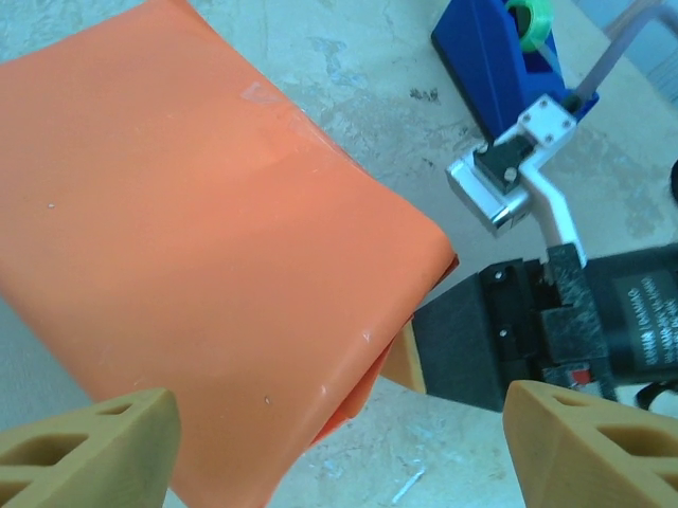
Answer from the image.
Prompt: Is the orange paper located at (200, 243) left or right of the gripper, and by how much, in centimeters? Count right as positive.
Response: -5.4

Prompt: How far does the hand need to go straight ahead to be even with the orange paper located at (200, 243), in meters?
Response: 0.078

